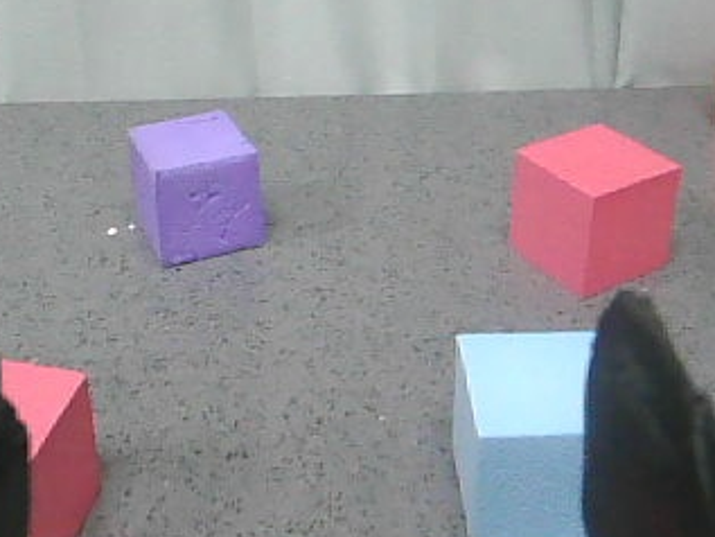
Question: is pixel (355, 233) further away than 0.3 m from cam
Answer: yep

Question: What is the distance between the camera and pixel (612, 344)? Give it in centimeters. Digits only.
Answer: 10.9

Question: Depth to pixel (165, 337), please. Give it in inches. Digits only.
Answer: 21.6

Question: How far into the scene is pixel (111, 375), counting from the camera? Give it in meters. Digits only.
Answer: 0.524

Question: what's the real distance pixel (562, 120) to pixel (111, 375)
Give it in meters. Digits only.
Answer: 0.373

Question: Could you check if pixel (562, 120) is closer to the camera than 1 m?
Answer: yep

